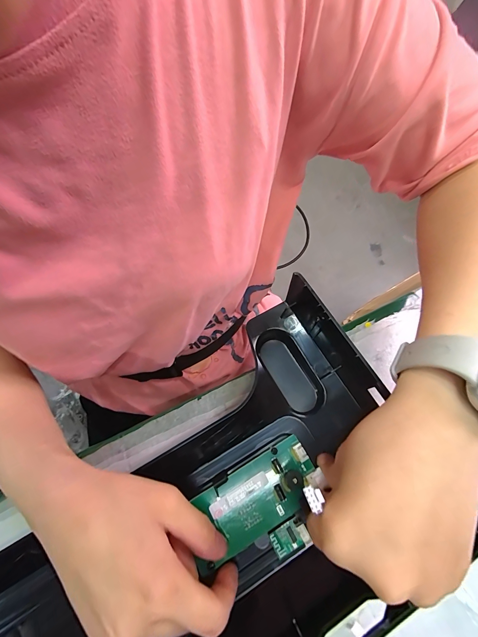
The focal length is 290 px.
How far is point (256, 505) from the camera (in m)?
0.213
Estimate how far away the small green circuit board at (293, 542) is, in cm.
21.0
